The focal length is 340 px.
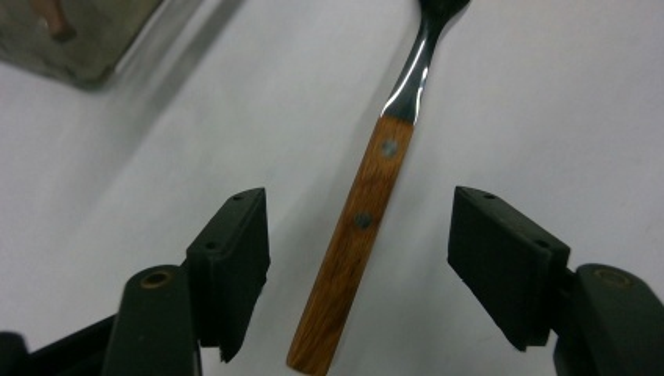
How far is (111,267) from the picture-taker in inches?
5.23

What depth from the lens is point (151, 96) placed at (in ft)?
0.434

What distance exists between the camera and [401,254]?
0.429ft

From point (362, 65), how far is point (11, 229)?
152 mm

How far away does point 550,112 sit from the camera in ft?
0.425

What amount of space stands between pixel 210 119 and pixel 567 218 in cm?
14.3

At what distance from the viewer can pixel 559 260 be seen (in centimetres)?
6.7

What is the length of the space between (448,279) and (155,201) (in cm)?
11.8

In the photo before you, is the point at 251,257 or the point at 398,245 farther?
the point at 398,245

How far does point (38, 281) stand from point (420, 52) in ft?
0.572

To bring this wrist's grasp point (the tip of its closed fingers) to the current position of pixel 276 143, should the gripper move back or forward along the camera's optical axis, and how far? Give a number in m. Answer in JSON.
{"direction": "forward", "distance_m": 0.018}

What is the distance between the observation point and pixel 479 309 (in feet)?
0.429

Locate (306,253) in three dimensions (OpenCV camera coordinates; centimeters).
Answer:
(-1.0, 2.5, 13.1)

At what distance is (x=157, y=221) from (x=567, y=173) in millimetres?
160

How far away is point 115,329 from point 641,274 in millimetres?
172

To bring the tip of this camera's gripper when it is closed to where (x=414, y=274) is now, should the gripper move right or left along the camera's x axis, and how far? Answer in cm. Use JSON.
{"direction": "right", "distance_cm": 2.2}

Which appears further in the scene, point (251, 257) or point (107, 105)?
point (107, 105)

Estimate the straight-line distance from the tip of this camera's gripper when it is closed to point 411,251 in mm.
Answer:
32

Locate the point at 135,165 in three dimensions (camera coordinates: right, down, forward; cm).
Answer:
(-7.7, -0.9, 13.3)

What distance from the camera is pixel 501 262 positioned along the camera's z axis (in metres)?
0.078

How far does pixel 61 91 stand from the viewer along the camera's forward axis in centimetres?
13.3

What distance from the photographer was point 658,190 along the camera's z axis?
13.0 cm

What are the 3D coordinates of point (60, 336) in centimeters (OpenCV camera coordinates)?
(-10.7, 5.8, 13.3)

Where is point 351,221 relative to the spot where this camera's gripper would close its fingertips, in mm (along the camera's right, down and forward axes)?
(-3, 5, 9)
